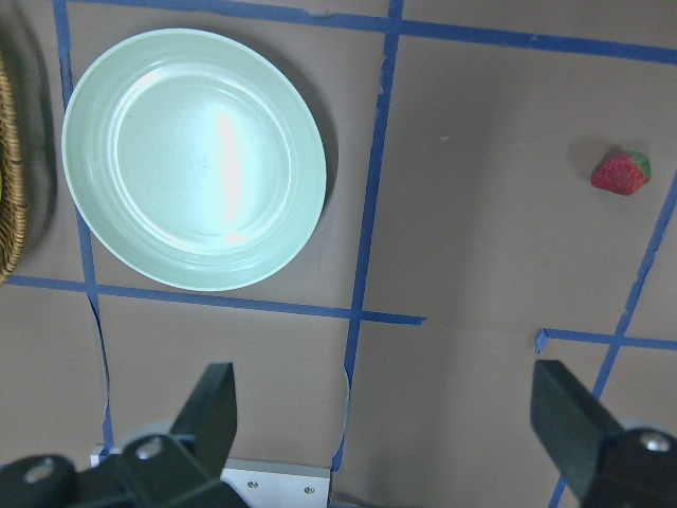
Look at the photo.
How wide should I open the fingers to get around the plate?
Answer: 7.7 inches
